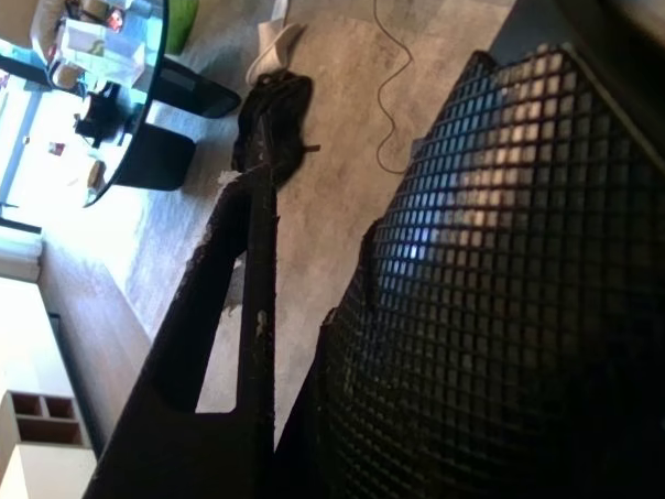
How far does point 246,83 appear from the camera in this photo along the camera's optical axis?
9.094ft

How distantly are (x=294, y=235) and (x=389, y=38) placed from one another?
674mm

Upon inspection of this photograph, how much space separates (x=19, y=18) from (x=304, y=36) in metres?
2.174

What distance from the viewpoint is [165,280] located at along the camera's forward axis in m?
2.927

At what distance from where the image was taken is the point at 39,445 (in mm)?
2769

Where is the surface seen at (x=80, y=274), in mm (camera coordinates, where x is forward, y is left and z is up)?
(3819, 1383, -136)

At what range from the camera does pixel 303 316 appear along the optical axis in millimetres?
2125

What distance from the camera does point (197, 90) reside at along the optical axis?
2777 millimetres

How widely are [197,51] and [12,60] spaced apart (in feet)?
5.716

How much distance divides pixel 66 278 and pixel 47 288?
1.126ft

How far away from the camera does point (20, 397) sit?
3.009 meters

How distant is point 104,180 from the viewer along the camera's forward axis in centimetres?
254.9

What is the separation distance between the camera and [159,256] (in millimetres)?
3059

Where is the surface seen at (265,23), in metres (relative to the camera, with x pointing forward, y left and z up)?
(2.674, 0.256, 0.871)

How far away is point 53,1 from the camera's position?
3.734 metres

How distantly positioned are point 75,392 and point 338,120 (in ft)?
7.032

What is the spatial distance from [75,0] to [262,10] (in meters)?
1.238

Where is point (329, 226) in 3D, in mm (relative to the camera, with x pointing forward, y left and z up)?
(2143, 10, 73)
